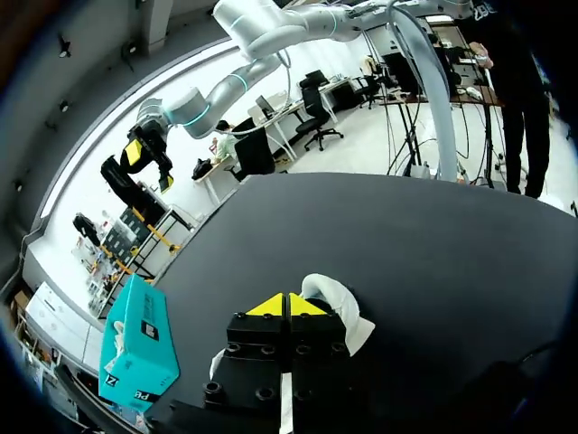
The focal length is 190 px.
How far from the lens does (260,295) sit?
14.62 inches

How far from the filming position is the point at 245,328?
73mm

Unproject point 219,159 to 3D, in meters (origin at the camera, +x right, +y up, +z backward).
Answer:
(-0.954, 0.879, -2.488)

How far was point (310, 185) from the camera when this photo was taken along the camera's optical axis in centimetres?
57.2

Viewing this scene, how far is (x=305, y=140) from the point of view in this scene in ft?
11.44

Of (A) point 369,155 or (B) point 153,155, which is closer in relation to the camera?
(B) point 153,155

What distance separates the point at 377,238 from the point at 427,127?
245.0cm

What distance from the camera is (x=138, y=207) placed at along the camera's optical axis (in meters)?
1.81

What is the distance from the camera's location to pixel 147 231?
6.858 ft

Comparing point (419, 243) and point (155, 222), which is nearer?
point (419, 243)

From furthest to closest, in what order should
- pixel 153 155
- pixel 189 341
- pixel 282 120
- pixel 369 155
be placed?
pixel 282 120
pixel 369 155
pixel 189 341
pixel 153 155

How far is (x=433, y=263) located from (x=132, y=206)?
2.56 m

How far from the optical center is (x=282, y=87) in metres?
3.16

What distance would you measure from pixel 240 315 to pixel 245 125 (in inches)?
77.81

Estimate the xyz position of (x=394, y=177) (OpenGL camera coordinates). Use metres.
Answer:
(0.253, 0.104, -0.393)

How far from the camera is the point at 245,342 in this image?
0.234 feet

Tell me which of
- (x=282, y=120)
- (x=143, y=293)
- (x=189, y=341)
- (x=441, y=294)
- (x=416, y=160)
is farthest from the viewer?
(x=282, y=120)

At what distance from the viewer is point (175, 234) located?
9.023 ft

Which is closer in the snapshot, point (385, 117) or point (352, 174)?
point (352, 174)

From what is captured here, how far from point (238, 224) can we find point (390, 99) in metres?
1.12

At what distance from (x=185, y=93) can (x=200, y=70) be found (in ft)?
10.69

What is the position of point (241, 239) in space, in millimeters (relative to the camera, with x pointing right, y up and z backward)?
(-140, -54, -574)

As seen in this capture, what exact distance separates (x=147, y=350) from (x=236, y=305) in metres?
0.26
